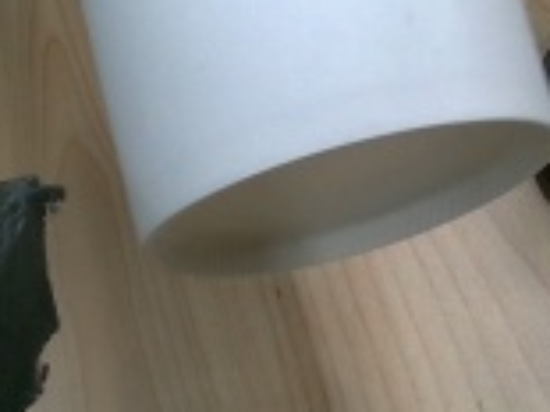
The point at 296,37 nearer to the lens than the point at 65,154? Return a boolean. true
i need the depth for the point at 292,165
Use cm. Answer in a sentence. The depth is 9.7 cm.
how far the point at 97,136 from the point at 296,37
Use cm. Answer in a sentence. They're about 19.8 cm apart.
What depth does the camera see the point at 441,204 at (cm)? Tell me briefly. About 12.7 cm.
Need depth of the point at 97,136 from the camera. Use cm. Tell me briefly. Around 28.1 cm.
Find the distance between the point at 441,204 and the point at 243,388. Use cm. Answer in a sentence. It comes to 11.2 cm.
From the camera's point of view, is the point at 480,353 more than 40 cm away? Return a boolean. false
